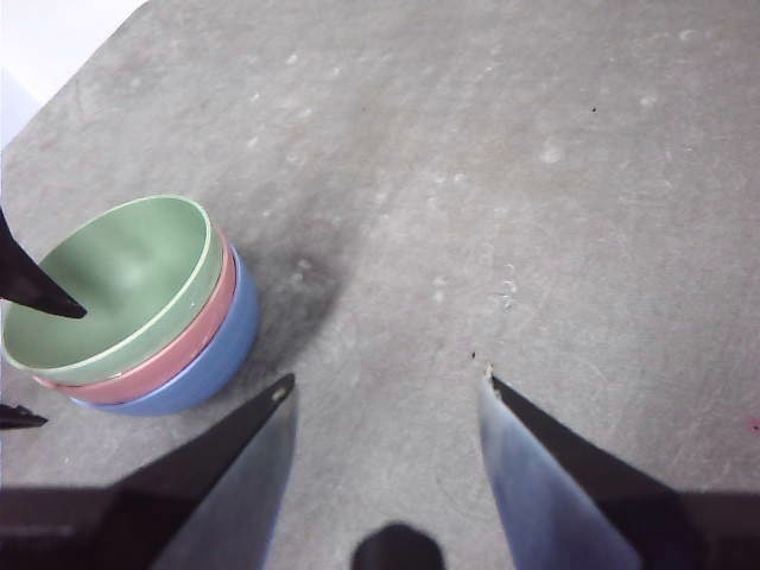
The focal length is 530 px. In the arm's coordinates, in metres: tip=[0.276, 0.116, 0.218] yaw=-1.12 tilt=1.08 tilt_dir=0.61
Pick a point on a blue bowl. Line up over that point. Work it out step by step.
Blue bowl: at (202, 379)
Going straight down, the gripper lands at: (491, 565)
Offset right in the picture ≈ -0.168 m
Offset up in the picture ≈ 0.107 m
Picture right, in the arm's axes = (cos(yaw), sin(yaw)) = (cos(-1.12), sin(-1.12)) = (0.436, -0.900)
Picture up, in the arm's axes = (-sin(yaw), cos(yaw)) = (0.900, 0.436)
Move = offset right × picture right + offset up × picture up = -0.168 × (0.436, -0.900) + 0.107 × (0.900, 0.436) = (0.023, 0.198) m
Target = tip + move = (0.276, 0.116) + (0.023, 0.198) = (0.299, 0.314) m
Distance to move = √(0.023² + 0.198²) = 0.199 m
Already lined up (within 0.02 m)? 0.199 ≥ 0.02, so no
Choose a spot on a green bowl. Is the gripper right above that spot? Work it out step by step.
Green bowl: at (140, 266)
Going straight down, the gripper lands at: (491, 565)
Offset right in the picture ≈ -0.236 m
Offset up in the picture ≈ 0.206 m
Picture right, in the arm's axes = (cos(yaw), sin(yaw)) = (cos(-1.12), sin(-1.12)) = (0.436, -0.900)
Picture up, in the arm's axes = (-sin(yaw), cos(yaw)) = (0.900, 0.436)
Move = offset right × picture right + offset up × picture up = -0.236 × (0.436, -0.900) + 0.206 × (0.900, 0.436) = (0.083, 0.302) m
Target = tip + move = (0.276, 0.116) + (0.083, 0.302) = (0.359, 0.418) m
Distance to move = √(0.083² + 0.302²) = 0.313 m
Lined up (within 0.02 m)? 0.313 ≥ 0.02, so no
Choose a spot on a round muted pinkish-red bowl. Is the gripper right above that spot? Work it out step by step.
Round muted pinkish-red bowl: at (168, 362)
Going straight down, the gripper lands at: (491, 565)
Offset right in the picture ≈ -0.168 m
Offset up in the picture ≈ 0.100 m
Picture right, in the arm's axes = (cos(yaw), sin(yaw)) = (cos(-1.12), sin(-1.12)) = (0.436, -0.900)
Picture up, in the arm's axes = (-sin(yaw), cos(yaw)) = (0.900, 0.436)
Move = offset right × picture right + offset up × picture up = -0.168 × (0.436, -0.900) + 0.100 × (0.900, 0.436) = (0.017, 0.195) m
Target = tip + move = (0.276, 0.116) + (0.017, 0.195) = (0.293, 0.311) m
Distance to move = √(0.017² + 0.195²) = 0.196 m
Lined up (within 0.02 m)? 0.196 ≥ 0.02, so no
